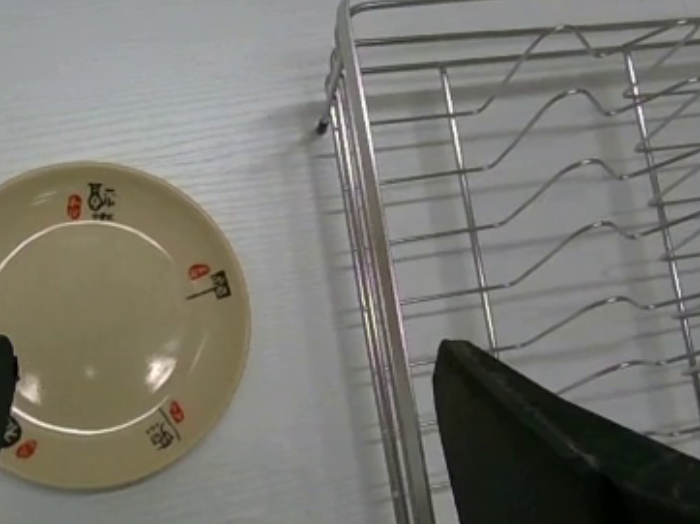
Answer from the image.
is the tan plate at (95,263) on the gripper's right side
Yes or no? no
How far forward along the tool axis does the tan plate sit relative to the gripper's fingertips? Tell me briefly. Estimated 15.4 centimetres.
